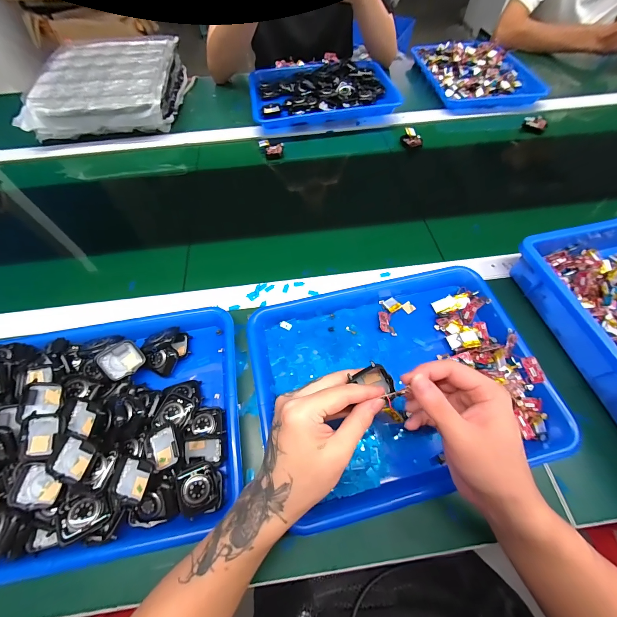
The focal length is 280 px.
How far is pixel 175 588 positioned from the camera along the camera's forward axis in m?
0.22

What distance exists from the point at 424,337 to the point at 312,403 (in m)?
0.23

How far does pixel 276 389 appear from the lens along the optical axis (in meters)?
0.35

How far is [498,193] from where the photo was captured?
1409 millimetres

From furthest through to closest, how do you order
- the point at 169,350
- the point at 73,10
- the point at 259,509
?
the point at 73,10 > the point at 169,350 > the point at 259,509

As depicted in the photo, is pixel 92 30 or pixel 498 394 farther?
pixel 92 30

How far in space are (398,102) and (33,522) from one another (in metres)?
0.85

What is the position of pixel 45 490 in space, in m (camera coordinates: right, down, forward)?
(-0.255, 0.176, 0.274)

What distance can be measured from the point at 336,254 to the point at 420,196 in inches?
24.34

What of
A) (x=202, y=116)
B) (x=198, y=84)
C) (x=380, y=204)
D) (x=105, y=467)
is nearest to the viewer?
(x=105, y=467)

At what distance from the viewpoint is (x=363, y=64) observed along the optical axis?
0.69 meters

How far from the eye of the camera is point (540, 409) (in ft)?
1.07

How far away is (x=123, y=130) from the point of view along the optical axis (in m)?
0.62

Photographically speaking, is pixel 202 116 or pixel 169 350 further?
pixel 202 116

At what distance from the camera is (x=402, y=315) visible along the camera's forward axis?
1.306 ft

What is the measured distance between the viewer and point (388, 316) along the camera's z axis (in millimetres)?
393

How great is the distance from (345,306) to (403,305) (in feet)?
0.28

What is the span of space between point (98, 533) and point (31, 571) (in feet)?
0.19

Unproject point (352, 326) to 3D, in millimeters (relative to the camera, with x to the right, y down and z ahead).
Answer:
(61, 25, 389)

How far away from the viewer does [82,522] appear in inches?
10.23

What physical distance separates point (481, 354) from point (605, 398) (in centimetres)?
14.2

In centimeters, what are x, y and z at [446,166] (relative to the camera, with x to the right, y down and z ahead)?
(75.5, -77.6, 155.1)
